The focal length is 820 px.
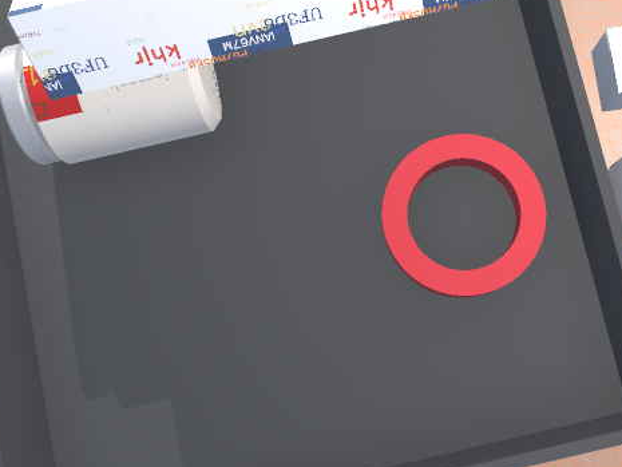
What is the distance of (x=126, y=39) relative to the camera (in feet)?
1.491

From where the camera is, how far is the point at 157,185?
23.24 inches

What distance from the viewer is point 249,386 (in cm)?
56.5

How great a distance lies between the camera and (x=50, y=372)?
580 mm

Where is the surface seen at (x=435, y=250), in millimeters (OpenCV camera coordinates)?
(86, 12, 564)

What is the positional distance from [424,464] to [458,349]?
0.081m

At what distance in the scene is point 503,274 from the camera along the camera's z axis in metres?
0.534

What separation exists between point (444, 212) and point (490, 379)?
0.389ft

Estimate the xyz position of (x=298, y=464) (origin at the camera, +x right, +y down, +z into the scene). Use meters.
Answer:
(-0.008, 0.155, 0.554)

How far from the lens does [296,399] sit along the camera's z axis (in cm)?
56.0

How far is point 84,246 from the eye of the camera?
0.590 m

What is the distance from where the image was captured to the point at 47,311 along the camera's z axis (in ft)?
1.922

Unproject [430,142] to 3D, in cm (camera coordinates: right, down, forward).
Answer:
(8.1, -6.2, 55.1)

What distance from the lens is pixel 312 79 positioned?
59.0cm

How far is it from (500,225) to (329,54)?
0.173 m
